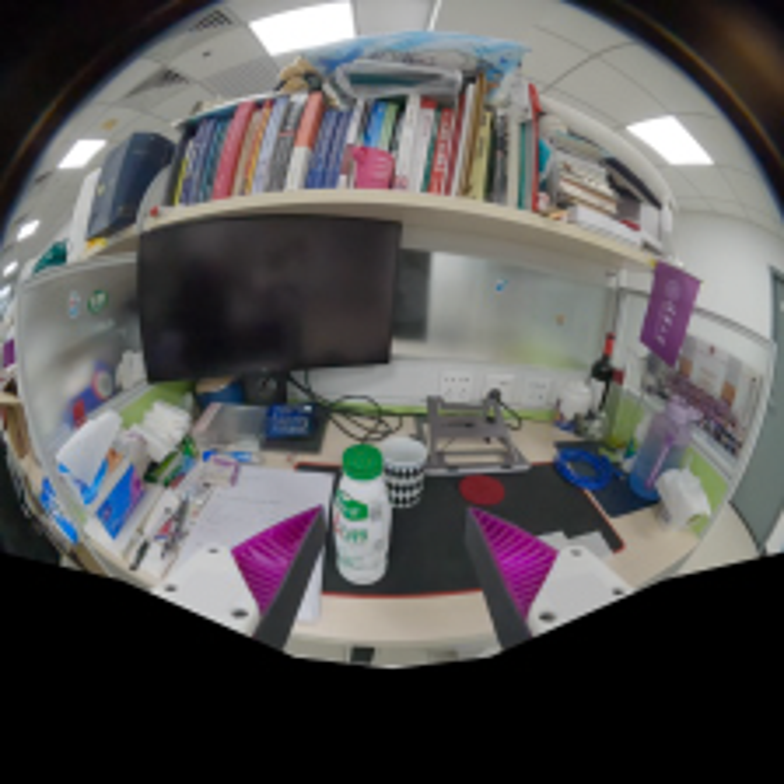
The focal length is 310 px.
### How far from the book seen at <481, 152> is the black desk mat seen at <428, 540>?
68.2 cm

